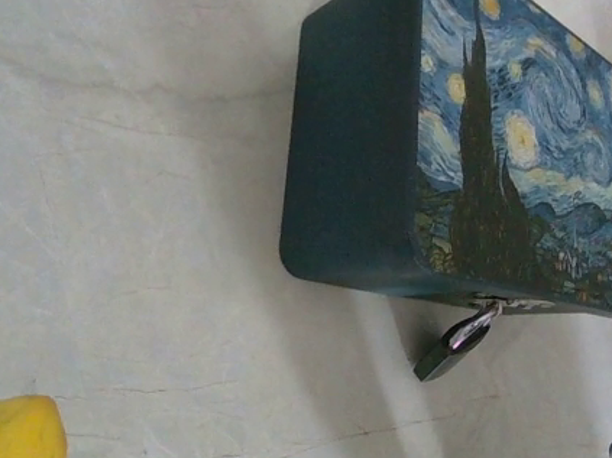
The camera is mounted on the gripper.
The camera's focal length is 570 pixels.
(1) Should a rope on the padlock be pulled leftwards to centre it in the frame?
Solution: Yes.
(2) The padlock lands on which side, right or left, if the image is flipped top-to-bottom?
Solution: Right.
(3) For the tin at (524, 153) to come early in a sideways sweep across the picture, which side should the sweep start on, right or left?
Solution: Right.
